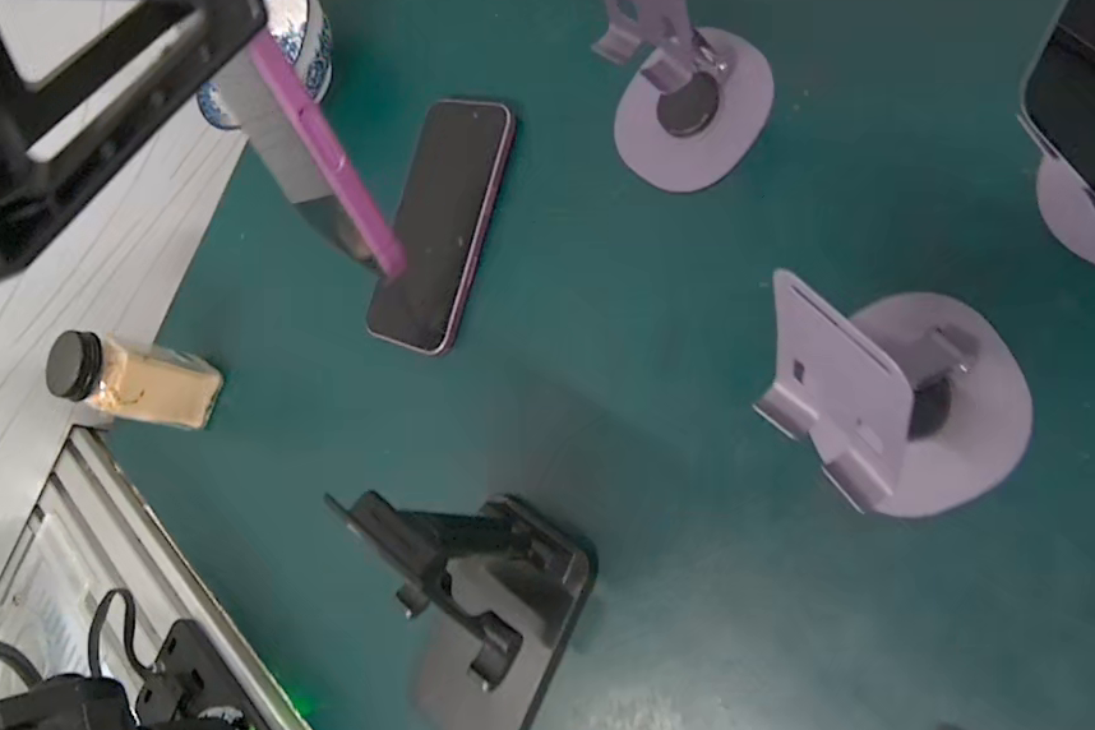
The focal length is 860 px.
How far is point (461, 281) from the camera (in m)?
0.513
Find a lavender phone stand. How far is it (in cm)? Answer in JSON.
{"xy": [662, 149], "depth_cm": 46.1}
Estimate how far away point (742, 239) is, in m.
0.424
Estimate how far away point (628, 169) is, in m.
0.474
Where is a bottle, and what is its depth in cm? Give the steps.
Position in the image: (143, 384)
Opposite edges: (47, 361), (214, 398)
Span in pixels = √((214 − 47)² + (398 − 361)²) = 171 px
True span ≈ 11.3 cm
Distance from the camera = focal length × true span / span in pixels = 860 × 11.3 / 171 = 56.8 cm
